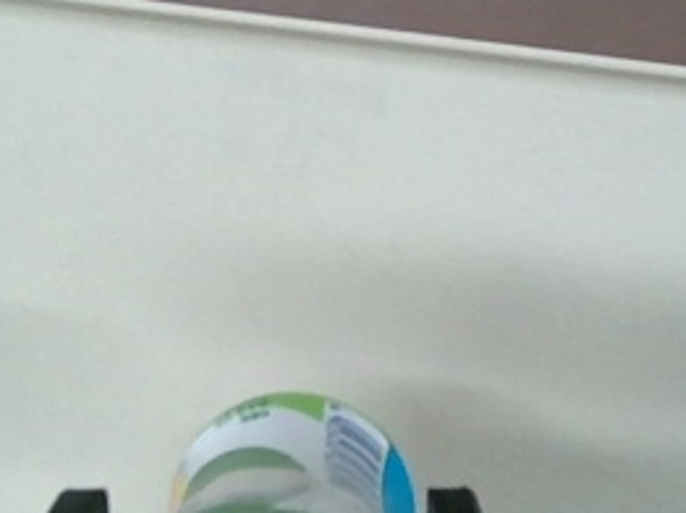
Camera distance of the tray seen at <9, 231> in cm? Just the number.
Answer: 32.1
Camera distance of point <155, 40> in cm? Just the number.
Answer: 30.7
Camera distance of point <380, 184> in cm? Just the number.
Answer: 31.0
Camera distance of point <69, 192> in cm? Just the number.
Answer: 31.7
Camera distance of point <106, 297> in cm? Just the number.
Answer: 32.2
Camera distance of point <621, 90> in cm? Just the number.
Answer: 30.0
